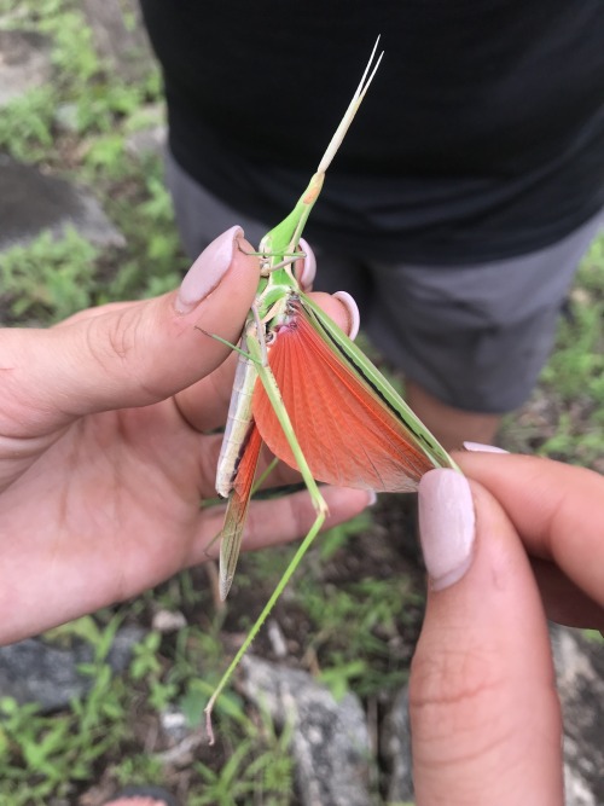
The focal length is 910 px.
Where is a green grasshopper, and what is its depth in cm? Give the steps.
Location: (307, 400)
Edge pixels: (210, 743), (375, 47)
Size in pixels = sqrt((375 - 210)**2 + (743 - 47)**2) = 715 px
Actual size ~ 10.5 cm
Depth = focal length * actual size / size in pixels = 910 * 10.5 / 715 = 13.4 cm
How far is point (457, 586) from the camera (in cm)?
11.8
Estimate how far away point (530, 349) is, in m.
0.20
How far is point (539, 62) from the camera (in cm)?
14.5
